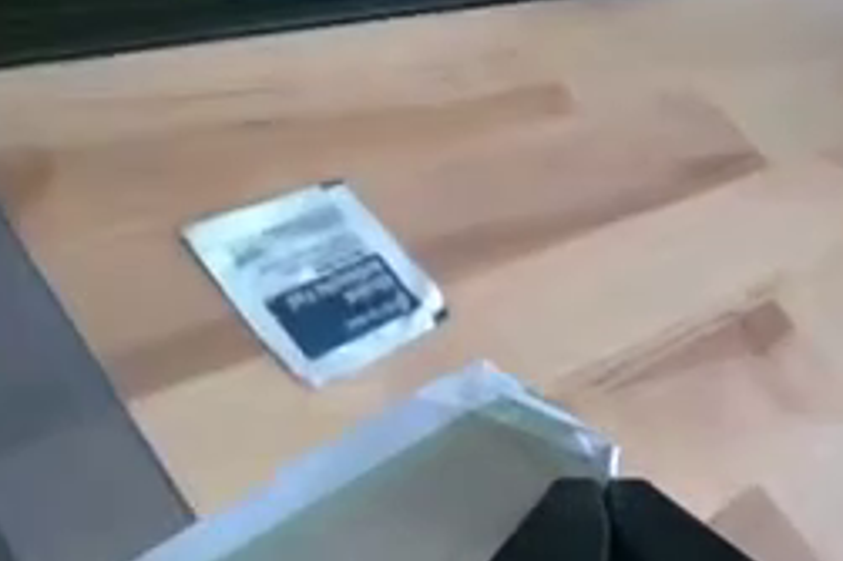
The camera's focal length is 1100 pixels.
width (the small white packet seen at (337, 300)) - 2.1 inches
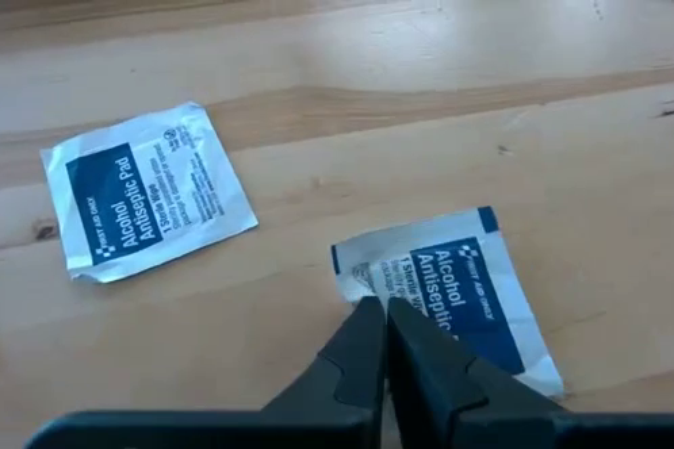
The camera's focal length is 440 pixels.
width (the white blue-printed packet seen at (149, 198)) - 1.9 inches
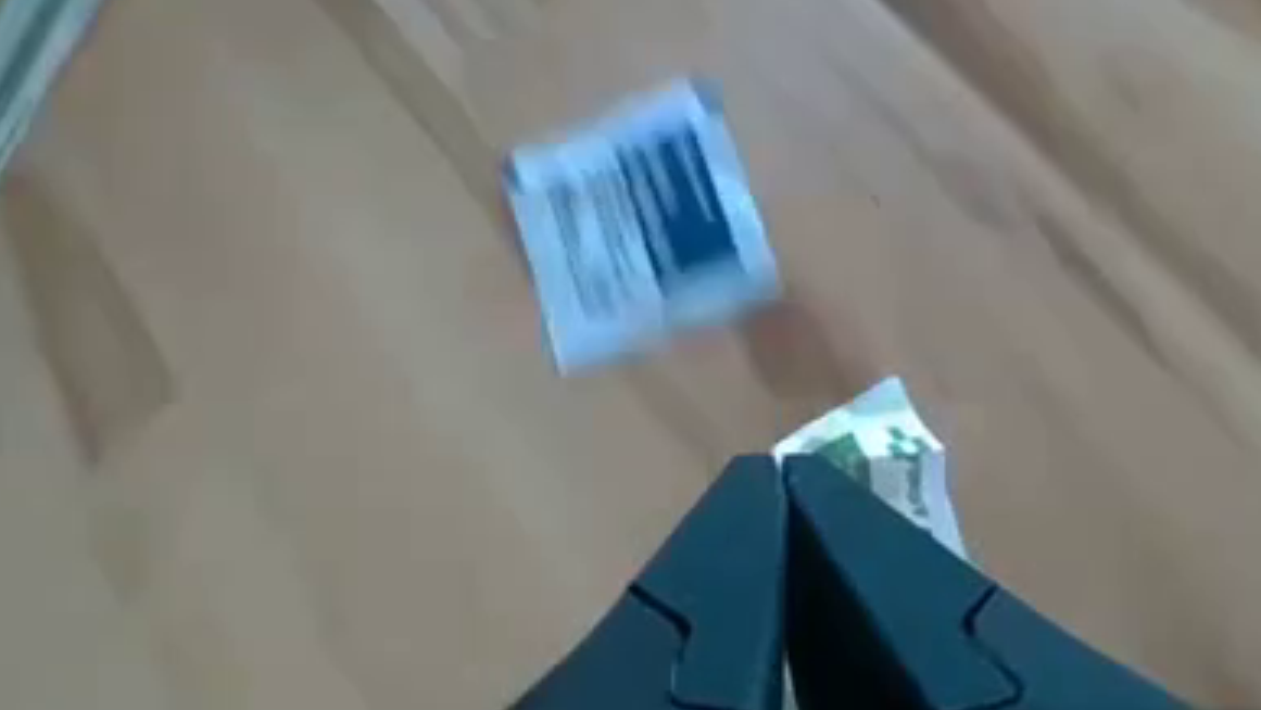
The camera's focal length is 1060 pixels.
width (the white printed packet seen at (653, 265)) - 2.1 inches
